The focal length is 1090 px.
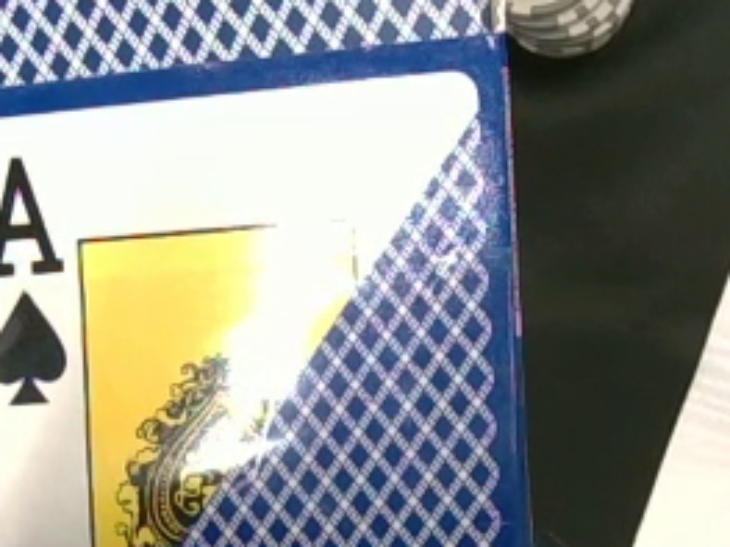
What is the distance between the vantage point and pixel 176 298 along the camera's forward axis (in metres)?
0.123

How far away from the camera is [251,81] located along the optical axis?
12.5cm

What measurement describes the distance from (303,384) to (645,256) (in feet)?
0.738

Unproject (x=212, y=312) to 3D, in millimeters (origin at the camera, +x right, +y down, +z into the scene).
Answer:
(-17, 5, 122)

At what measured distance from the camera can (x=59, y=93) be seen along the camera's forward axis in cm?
12.8

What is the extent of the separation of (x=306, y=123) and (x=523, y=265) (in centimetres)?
21.3

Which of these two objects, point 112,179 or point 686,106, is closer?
point 112,179

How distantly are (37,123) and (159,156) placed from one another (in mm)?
15

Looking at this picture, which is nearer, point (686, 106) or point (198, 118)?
point (198, 118)

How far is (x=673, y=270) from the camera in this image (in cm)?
32.5

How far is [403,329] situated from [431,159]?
0.018 m

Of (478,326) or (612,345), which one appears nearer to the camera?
(478,326)

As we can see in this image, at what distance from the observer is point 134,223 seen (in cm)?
12.5

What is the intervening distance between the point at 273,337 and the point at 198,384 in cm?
1.0

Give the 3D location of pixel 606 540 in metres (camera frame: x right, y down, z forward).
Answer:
(0.071, 0.078, 0.316)

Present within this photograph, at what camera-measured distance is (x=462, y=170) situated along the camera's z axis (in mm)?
119

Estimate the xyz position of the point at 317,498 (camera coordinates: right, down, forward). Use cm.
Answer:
(-0.5, 2.5, 11.9)

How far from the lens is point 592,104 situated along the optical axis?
0.333 m

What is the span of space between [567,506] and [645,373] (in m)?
0.045

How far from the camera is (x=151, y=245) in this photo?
0.124m

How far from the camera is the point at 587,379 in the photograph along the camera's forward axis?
0.323 m
